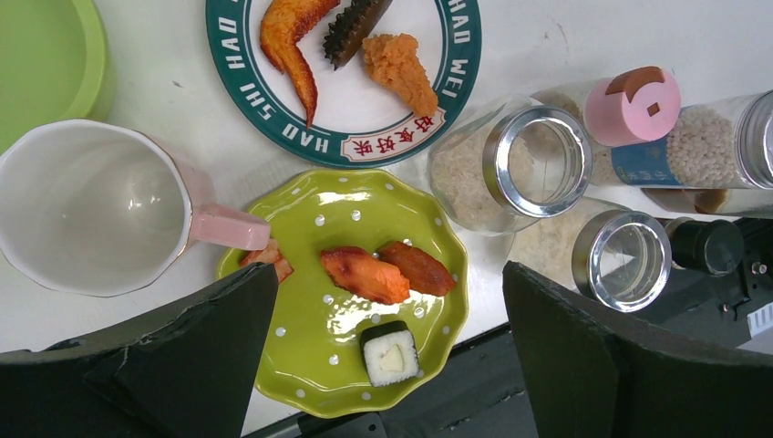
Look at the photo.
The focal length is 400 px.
Which way should the camera turn, right or left, for the mug to leave the frame before whatever is at the centre of the current view does?
=> Right.
Which way should the gripper move sideways to back away from the mug, right or left, from the camera's view?
=> Right.
